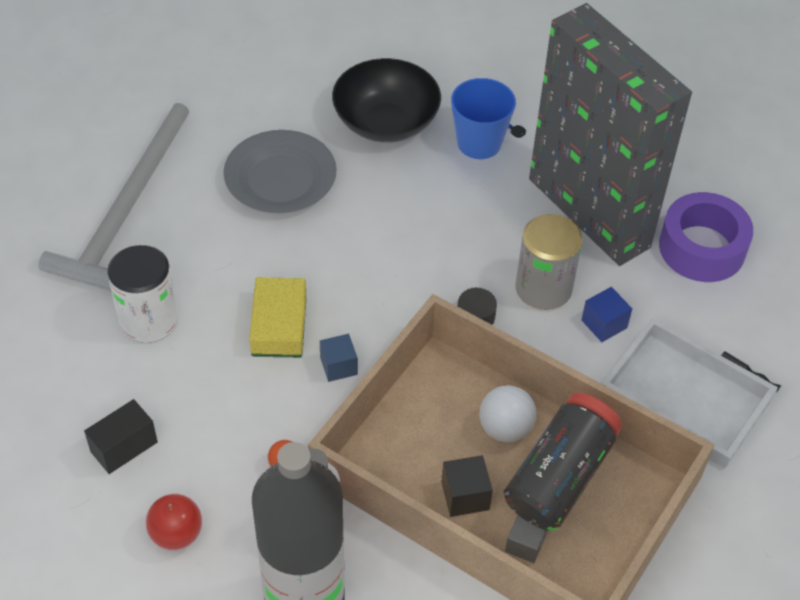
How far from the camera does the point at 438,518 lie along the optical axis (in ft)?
4.890

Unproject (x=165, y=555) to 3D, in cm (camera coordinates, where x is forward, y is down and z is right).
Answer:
(153.9, 28.6, -26.3)

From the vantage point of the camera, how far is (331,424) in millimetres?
1560

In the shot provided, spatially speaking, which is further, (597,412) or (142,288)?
(142,288)

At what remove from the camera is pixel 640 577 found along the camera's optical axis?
153.1 cm

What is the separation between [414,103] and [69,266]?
1.791 feet

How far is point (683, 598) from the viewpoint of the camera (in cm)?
152.1

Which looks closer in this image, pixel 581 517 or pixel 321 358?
pixel 581 517

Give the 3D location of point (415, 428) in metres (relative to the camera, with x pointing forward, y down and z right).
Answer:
(1.643, 0.154, 0.019)

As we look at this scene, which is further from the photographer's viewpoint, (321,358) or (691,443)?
(321,358)

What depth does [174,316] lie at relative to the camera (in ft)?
5.607

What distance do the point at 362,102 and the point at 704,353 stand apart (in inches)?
24.27

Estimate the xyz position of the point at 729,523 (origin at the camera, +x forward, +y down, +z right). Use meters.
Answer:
(1.579, 0.257, 0.379)

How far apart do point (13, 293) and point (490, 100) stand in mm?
695

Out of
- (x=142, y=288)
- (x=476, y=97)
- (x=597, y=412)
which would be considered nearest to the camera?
(x=597, y=412)

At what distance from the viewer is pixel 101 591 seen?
1.511 meters

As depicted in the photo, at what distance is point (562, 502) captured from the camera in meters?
1.477

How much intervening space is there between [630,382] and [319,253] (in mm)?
438

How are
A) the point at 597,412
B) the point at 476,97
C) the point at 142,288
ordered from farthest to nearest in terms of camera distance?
the point at 476,97
the point at 142,288
the point at 597,412

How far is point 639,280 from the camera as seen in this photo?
1.791 meters

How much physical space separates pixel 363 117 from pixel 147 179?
32.0cm

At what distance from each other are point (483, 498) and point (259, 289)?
1.304 feet

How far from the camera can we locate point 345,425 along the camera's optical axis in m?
1.595
